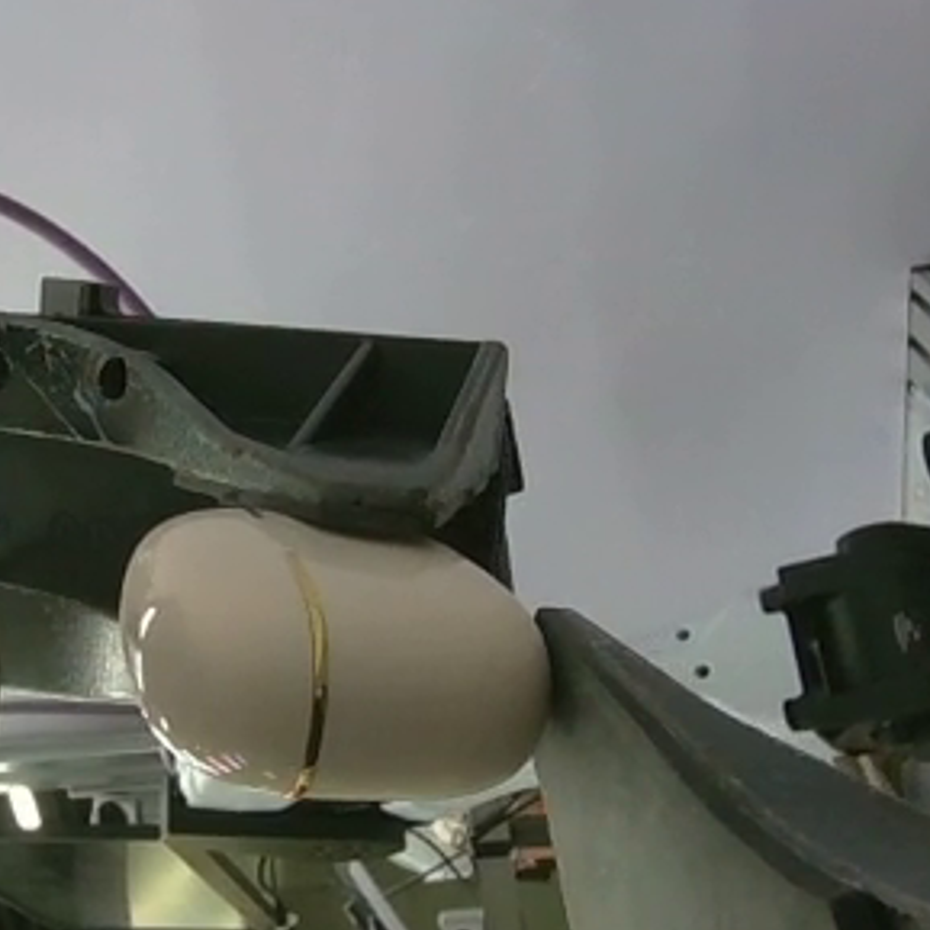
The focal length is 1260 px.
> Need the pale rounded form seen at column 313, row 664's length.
1.8 in
